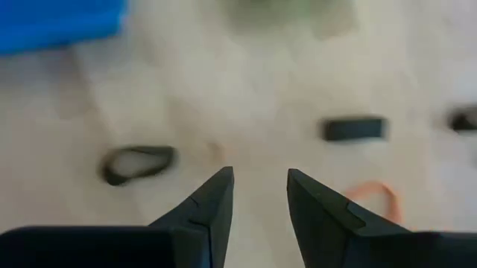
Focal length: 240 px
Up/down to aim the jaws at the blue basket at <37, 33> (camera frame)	Up.
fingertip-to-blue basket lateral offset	114 mm left.
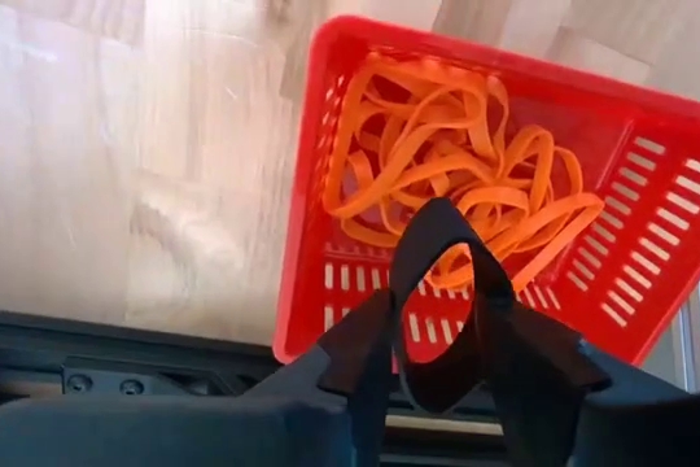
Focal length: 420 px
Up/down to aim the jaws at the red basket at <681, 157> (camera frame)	Up.
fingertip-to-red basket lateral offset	101 mm right.
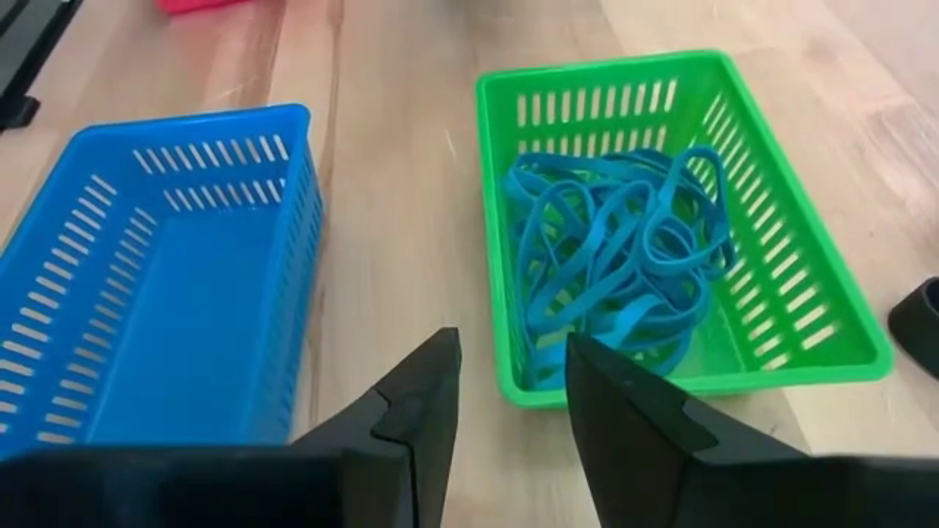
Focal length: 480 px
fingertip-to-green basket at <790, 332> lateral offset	104 mm right.
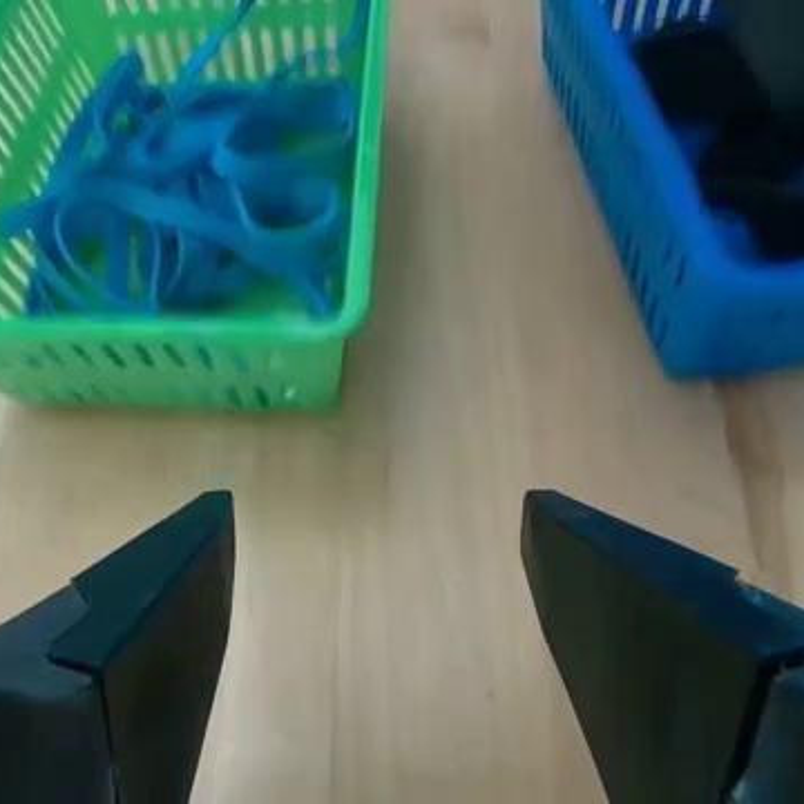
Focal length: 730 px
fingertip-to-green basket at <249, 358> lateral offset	24 mm left.
